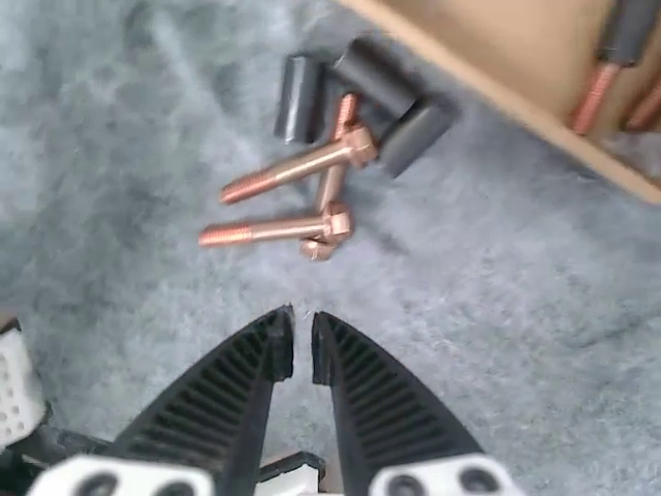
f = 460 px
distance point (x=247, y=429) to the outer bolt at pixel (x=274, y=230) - 0.13 metres.
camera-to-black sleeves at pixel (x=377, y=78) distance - 0.19 metres.
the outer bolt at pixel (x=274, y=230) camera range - 0.21 metres.
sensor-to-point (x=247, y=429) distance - 0.09 metres.
